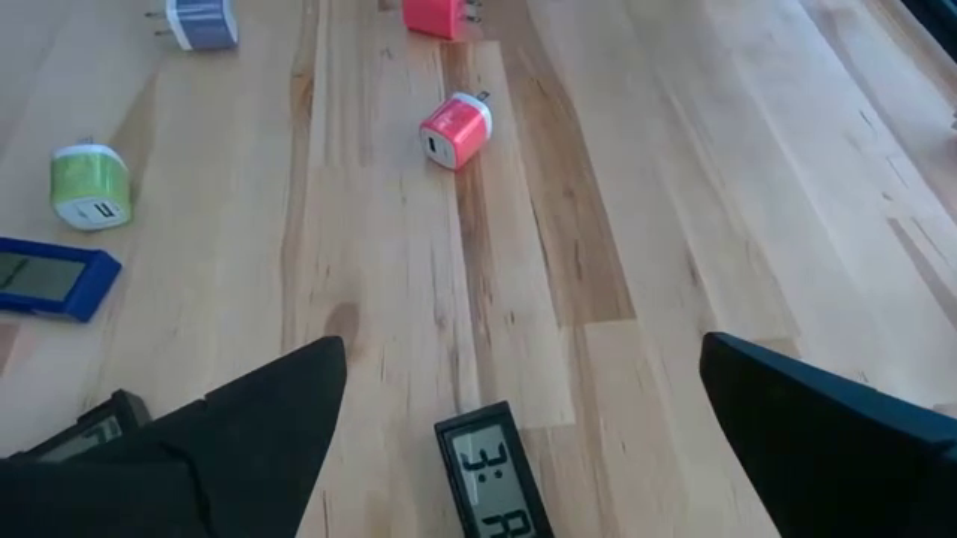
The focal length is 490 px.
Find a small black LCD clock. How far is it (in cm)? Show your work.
Location: (500, 507)
Endpoints: (454, 493), (529, 468)
Span in pixels = √((529 - 454)² + (493 - 468)²) = 79 px
True span ≈ 3.3 cm
Depth = focal length × true span / span in pixels = 490 × 3.3 / 79 = 20.5 cm
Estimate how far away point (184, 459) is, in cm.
5.7
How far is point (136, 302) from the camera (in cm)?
24.7
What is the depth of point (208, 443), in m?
0.061
